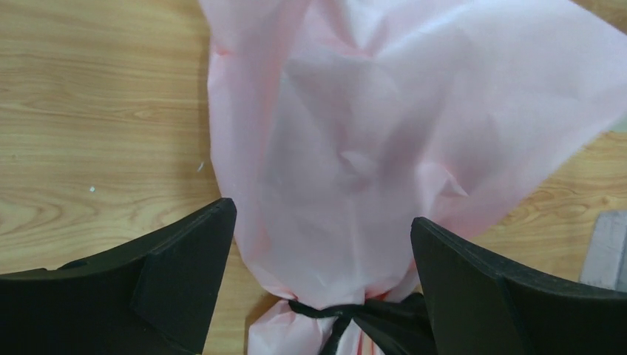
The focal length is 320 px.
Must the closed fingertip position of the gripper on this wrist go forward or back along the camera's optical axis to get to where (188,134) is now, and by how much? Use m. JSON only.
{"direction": "forward", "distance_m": 0.060}

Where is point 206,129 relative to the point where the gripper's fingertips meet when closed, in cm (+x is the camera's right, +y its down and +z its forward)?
(-7.5, -5.3, 6.4)

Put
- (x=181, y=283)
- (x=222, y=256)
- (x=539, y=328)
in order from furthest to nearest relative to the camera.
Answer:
(x=222, y=256)
(x=181, y=283)
(x=539, y=328)

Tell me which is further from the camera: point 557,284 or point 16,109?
point 16,109

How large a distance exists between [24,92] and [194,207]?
114 mm

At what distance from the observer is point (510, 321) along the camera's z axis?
69 mm

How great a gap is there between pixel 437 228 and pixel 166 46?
0.20 meters

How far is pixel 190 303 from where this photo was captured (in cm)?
10.5

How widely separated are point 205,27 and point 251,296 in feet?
0.61

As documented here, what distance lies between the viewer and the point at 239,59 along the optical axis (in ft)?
0.66

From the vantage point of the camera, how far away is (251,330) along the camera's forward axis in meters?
0.22

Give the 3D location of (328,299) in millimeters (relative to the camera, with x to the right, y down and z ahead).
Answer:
(6, 73, 198)

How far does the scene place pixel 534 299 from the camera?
0.06 meters

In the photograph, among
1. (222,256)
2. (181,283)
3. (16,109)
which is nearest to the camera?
(181,283)

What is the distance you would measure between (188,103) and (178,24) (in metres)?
0.05

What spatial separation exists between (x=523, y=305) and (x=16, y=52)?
0.26 m

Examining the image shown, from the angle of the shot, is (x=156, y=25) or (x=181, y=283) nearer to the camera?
(x=181, y=283)

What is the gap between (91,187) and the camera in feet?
0.63

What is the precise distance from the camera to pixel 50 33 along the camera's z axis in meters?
0.18

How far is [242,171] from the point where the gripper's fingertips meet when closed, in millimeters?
74

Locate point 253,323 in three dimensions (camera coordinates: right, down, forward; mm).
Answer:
(-46, 100, 223)

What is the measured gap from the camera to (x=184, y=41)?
207 mm

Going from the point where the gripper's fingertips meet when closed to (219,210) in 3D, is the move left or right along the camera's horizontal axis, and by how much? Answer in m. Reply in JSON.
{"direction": "left", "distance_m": 0.042}

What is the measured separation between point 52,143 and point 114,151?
3.2 centimetres

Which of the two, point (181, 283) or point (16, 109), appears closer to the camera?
point (181, 283)

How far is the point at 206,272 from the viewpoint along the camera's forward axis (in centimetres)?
11.8

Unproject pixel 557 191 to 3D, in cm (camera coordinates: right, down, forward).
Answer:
(24.2, 1.1, 32.1)
